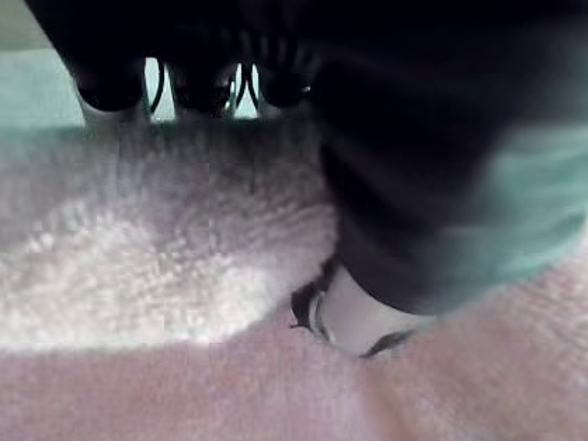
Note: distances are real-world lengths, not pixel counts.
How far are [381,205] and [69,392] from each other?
0.11 m

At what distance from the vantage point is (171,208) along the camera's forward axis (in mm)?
117

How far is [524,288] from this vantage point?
0.362 feet

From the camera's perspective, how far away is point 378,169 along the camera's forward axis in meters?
0.07

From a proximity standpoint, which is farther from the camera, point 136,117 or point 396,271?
point 136,117

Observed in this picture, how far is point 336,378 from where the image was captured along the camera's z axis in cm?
12.3

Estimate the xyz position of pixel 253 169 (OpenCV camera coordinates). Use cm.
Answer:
(-1.1, -1.4, 11.7)

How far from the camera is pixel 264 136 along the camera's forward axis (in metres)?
0.12

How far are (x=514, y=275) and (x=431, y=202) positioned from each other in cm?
3.0

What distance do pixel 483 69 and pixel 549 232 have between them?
0.114 feet

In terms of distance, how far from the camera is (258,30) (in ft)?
0.25

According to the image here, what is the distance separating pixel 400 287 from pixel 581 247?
4.9 centimetres

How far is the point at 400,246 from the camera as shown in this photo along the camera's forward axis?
0.08 m

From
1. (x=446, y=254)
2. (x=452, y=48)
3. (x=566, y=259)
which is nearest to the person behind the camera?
(x=452, y=48)

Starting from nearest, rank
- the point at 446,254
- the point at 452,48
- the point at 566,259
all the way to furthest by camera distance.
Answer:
the point at 452,48 → the point at 446,254 → the point at 566,259

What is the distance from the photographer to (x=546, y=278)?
109mm

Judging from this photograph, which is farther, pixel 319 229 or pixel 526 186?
pixel 319 229

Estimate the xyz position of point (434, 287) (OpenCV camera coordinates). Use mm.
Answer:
(28, 14, 89)

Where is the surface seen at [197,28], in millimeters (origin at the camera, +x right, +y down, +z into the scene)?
(-19, -36, 82)

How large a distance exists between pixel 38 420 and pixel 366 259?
0.348 ft

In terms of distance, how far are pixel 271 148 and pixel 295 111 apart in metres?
0.01

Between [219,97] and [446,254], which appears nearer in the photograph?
[446,254]

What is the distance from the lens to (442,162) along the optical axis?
0.06 metres
